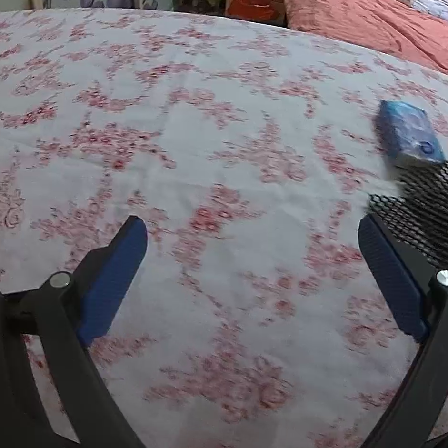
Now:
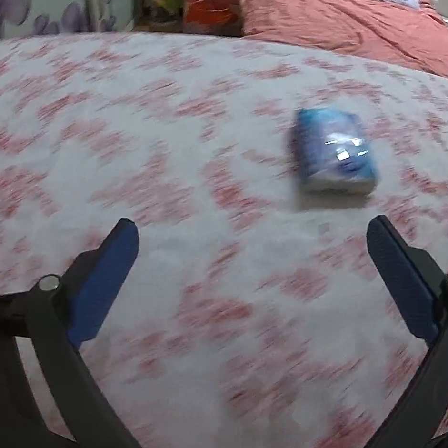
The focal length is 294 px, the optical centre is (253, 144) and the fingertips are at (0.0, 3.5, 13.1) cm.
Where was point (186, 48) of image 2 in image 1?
[272, 37]
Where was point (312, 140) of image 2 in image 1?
[398, 126]
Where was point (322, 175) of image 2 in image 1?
[408, 153]
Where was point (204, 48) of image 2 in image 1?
[288, 39]
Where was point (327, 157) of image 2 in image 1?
[411, 140]
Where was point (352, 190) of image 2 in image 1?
[428, 168]
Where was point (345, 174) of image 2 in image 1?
[424, 154]
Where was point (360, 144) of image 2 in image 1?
[431, 134]
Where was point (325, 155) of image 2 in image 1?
[410, 138]
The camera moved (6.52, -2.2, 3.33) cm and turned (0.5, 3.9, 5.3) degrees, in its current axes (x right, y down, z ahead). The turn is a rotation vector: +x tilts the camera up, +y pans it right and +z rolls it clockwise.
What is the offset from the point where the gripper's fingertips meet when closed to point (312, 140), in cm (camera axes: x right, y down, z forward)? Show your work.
Same point in image 1: (398, 126)
Lens distortion: too large to triangulate
Depth by eye ≈ 21.0 cm
Right of the camera = (x - centre x) * depth / focal length = (312 - 253) * 21.0 / 294 = 4.2 cm
Down from the camera = (y - centre y) * depth / focal length = (140 - 144) * 21.0 / 294 = -0.3 cm
Offset = (right, down, depth) - fingertips = (4.2, -0.3, 21.0) - (0.0, 3.5, 13.1) = (4.2, -3.8, 7.9) cm
Would the fingertips close on that exact spot? no
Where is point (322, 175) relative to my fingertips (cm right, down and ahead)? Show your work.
Same point in image 1: (408, 153)
Lens distortion: too large to triangulate
Depth by eye ≈ 19.0 cm
Right of the camera = (x - centre x) * depth / focal length = (322 - 253) * 19.0 / 294 = 4.5 cm
Down from the camera = (y - centre y) * depth / focal length = (175 - 144) * 19.0 / 294 = 2.0 cm
Offset = (right, down, depth) - fingertips = (4.5, 2.0, 19.0) - (0.0, 3.5, 13.1) = (4.5, -1.5, 5.9) cm
Would the fingertips close on that exact spot? no
